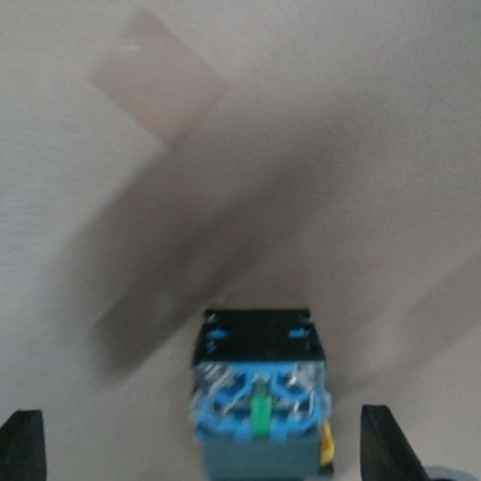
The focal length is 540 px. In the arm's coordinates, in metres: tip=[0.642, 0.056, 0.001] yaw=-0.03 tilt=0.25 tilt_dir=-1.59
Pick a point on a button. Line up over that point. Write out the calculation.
Button: at (261, 412)
Spot straight below the gripper: (206, 419)
Gap right in the picture ≈ 0.015 m
Gap up in the picture ≈ 0.018 m
Picture right, in the arm's axes = (cos(yaw), sin(yaw)) = (cos(-0.03), sin(-0.03)) = (1.000, -0.030)
Picture up, in the arm's axes = (-sin(yaw), cos(yaw)) = (0.030, 1.000)
Move = gap right × picture right + gap up × picture up = 0.015 × (1.000, -0.030) + 0.018 × (0.030, 1.000) = (0.016, 0.018) m
Goal = tip + move = (0.642, 0.056) + (0.016, 0.018) = (0.658, 0.074) m
Length of the move = √(0.016² + 0.018²) = 0.024 m
Lined up before the move (within 0.02 m)? 0.024 ≥ 0.02, so no
